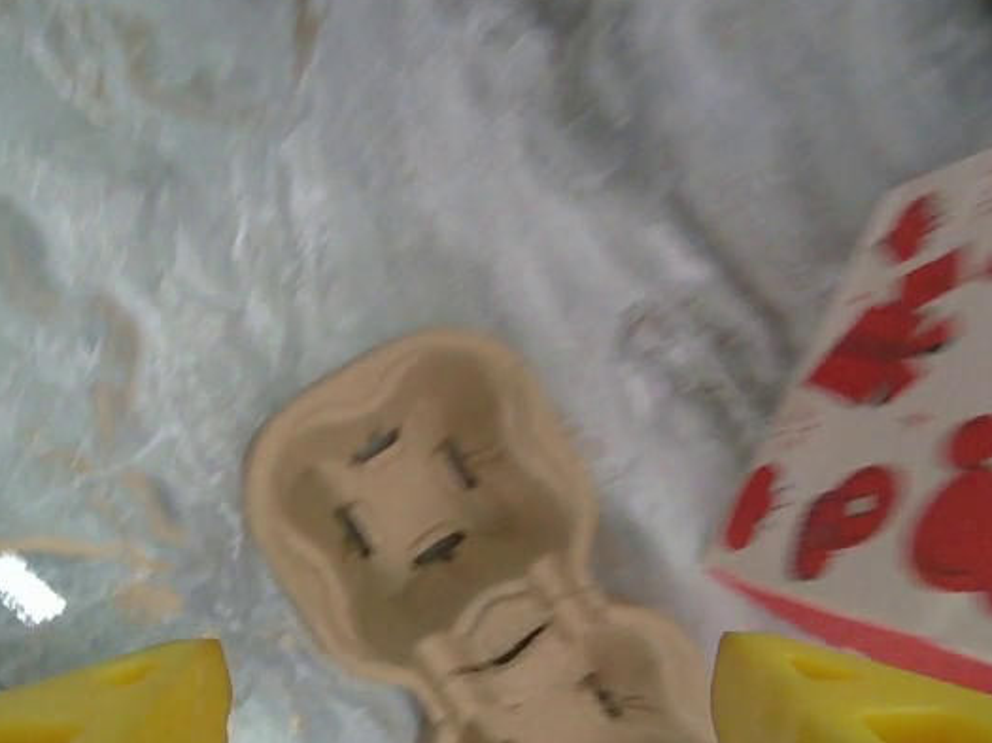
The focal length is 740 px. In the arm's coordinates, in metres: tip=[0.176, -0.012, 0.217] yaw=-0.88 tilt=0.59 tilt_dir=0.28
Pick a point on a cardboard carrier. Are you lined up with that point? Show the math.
Cardboard carrier: pixel (410, 511)
Spot straight below the gripper: (343, 542)
Gap right in the picture ~ 0.027 m
Gap up in the picture ~ 0.009 m
Picture right, in the arm's axes = (cos(yaw), sin(yaw)) = (cos(-0.88), sin(-0.88)) = (0.637, -0.771)
Picture up, in the arm's axes = (-sin(yaw), cos(yaw)) = (0.771, 0.637)
Move = gap right * picture right + gap up * picture up = 0.027 * (0.637, -0.771) + 0.009 * (0.771, 0.637) = (0.024, -0.015) m
Goal = tip + move = (0.176, -0.012) + (0.024, -0.015) = (0.200, -0.027) m
Length of the move = sqrt(0.024**2 + (-0.015)**2) = 0.028 m
Lined up (within 0.02 m)? 0.028 >= 0.02, so no
